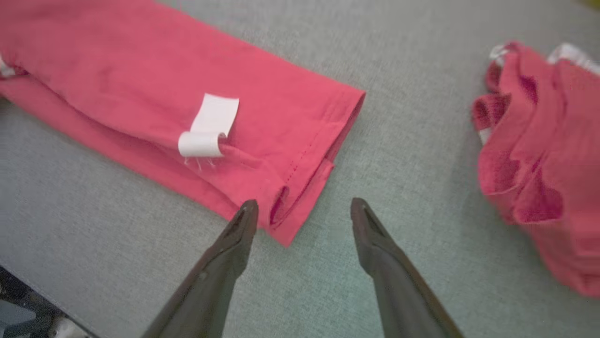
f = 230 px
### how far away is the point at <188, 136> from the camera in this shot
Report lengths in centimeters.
14.4 cm

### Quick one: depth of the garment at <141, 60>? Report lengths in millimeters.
177 mm

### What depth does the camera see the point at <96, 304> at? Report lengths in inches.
6.8 in

